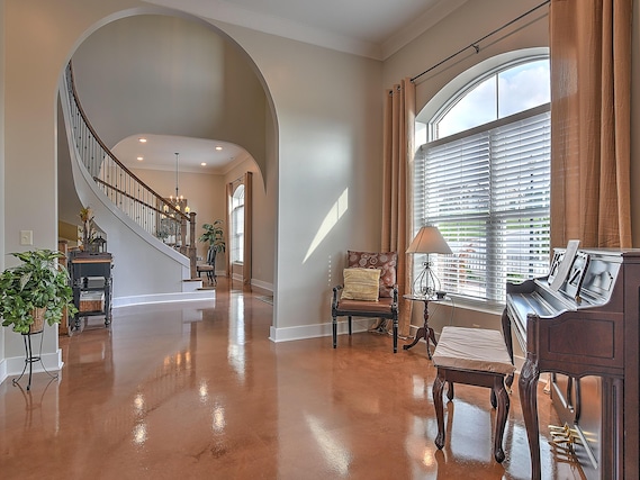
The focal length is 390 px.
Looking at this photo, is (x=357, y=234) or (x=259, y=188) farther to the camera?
(x=259, y=188)

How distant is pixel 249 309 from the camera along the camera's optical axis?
22.4ft

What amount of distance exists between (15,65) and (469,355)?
434cm

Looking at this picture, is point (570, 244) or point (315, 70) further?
point (315, 70)

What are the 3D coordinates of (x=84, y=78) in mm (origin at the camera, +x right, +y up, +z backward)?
(-4356, 3001, -7171)

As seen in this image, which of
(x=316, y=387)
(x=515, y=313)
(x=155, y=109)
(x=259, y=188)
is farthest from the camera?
(x=259, y=188)

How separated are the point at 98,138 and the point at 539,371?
7386 mm

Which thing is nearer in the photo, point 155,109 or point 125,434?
point 125,434

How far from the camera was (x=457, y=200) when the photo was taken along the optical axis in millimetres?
4387

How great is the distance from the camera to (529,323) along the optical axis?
1758mm

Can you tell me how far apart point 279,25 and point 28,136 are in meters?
2.91

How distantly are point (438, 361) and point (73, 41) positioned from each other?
13.8 ft

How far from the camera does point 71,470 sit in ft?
6.64

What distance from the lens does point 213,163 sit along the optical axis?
11.5 metres

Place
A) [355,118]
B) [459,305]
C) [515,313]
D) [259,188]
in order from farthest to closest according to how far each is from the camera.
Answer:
[259,188] > [355,118] > [459,305] > [515,313]

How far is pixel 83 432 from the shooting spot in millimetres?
2431

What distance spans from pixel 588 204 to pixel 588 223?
0.14 meters

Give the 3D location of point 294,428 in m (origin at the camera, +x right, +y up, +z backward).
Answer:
(-0.17, -1.22, -2.50)

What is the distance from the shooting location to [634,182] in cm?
260

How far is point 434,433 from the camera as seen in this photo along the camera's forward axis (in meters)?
2.46

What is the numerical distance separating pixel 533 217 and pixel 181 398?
3.34 meters

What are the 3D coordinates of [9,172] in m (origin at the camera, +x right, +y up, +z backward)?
(-2.73, 0.59, -3.39)

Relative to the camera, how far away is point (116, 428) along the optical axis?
8.12ft
